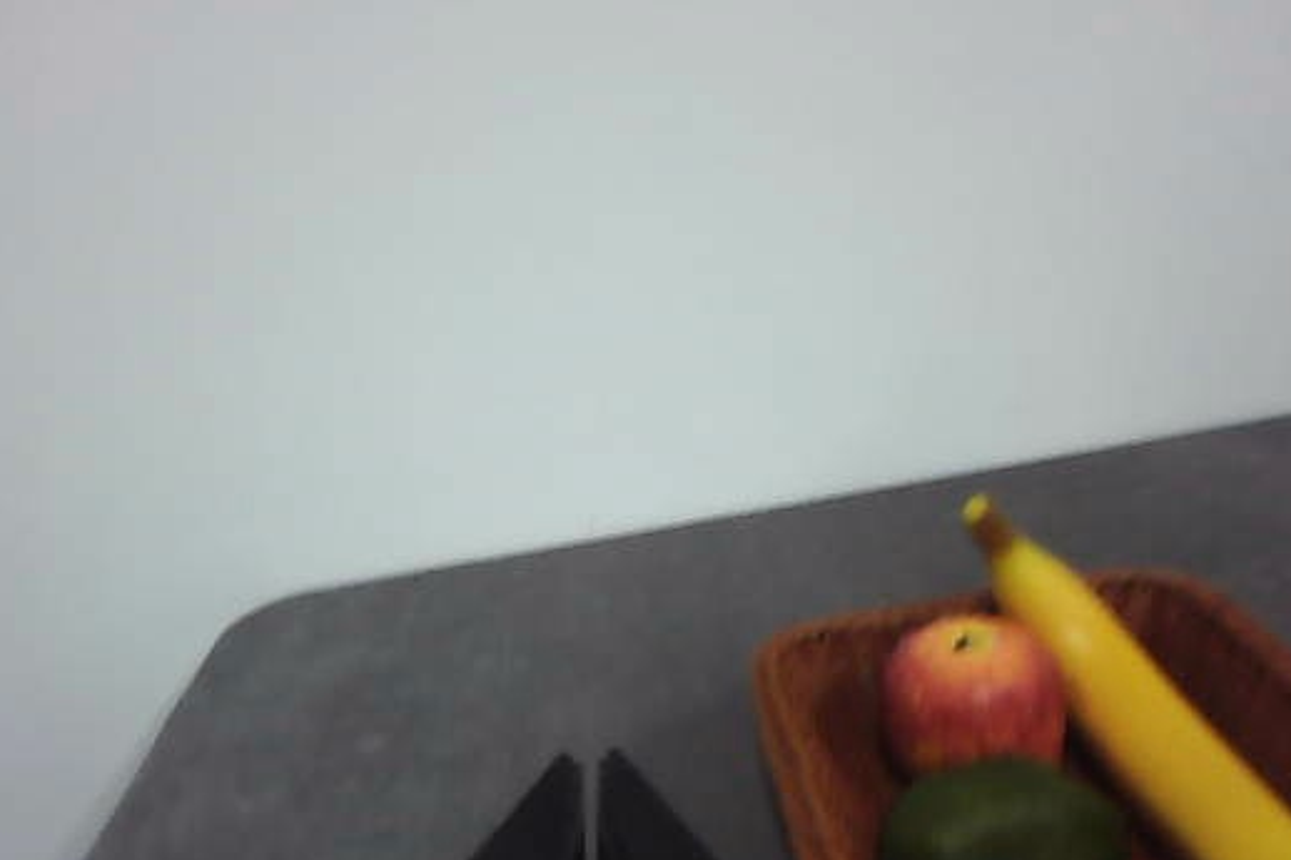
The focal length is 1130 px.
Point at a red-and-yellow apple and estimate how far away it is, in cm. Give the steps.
Location: (973, 691)
Edge pixels: (882, 695), (1061, 685)
Size in the image = sqrt((1061 - 882)^2 + (695 - 685)^2) = 179 px
Actual size ≈ 6.4 cm
Depth = focal length * actual size / size in the image = 1130 * 6.4 / 179 = 40.4 cm
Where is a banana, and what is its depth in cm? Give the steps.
Location: (1147, 724)
Edge pixels: (1100, 757), (1178, 687)
Size in the image = sqrt((1178 - 1100)^2 + (757 - 687)^2) = 105 px
Actual size ≈ 3.9 cm
Depth = focal length * actual size / size in the image = 1130 * 3.9 / 105 = 42.0 cm
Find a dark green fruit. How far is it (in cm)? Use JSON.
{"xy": [1003, 846], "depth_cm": 36.4}
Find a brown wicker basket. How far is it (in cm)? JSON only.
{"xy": [823, 816], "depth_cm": 38.5}
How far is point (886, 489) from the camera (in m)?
0.776
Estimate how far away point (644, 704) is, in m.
0.585
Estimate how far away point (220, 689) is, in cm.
69.4
